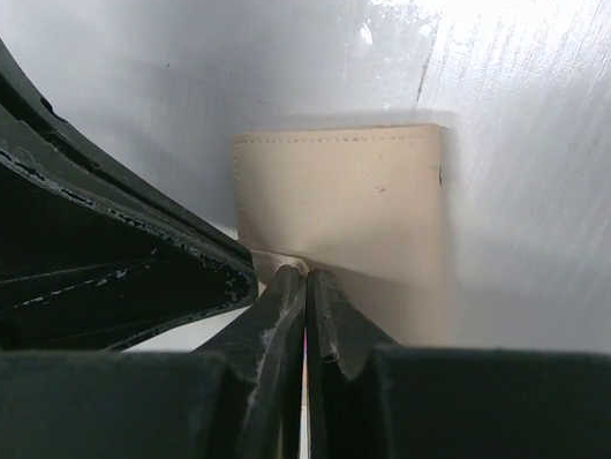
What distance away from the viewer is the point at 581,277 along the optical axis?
136 millimetres

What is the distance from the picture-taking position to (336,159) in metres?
0.145

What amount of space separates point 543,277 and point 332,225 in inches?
2.71

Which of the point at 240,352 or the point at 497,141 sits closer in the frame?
the point at 240,352

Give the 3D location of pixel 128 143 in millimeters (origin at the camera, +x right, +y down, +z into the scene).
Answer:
(-82, -40, 211)

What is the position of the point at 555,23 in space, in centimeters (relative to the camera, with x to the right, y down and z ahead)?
(6.9, -5.7, 12.2)

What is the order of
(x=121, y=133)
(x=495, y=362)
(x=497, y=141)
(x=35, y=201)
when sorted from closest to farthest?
(x=495, y=362) < (x=35, y=201) < (x=497, y=141) < (x=121, y=133)

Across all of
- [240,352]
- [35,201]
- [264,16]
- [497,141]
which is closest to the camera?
[240,352]

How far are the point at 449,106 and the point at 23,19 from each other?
0.698 feet

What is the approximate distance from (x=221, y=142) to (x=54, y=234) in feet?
0.277

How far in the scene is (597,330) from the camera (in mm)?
137

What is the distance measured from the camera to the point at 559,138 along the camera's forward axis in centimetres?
12.9

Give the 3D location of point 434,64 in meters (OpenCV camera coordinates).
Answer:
(0.040, -0.052, 0.140)

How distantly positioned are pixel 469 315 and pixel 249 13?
0.134 metres

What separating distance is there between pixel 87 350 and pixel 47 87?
0.520ft

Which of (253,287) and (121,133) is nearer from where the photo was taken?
(253,287)

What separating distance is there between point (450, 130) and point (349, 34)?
0.153 feet

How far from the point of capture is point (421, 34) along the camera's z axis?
0.457ft

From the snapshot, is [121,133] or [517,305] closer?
[517,305]

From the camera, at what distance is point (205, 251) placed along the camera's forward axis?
138 mm

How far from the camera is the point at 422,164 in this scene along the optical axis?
0.448ft

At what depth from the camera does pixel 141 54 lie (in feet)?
0.635

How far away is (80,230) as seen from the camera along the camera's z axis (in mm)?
118
